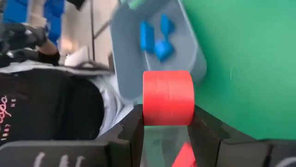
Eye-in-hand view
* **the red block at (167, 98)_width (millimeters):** 30
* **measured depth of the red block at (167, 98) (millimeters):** 89
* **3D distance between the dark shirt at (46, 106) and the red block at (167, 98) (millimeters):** 530
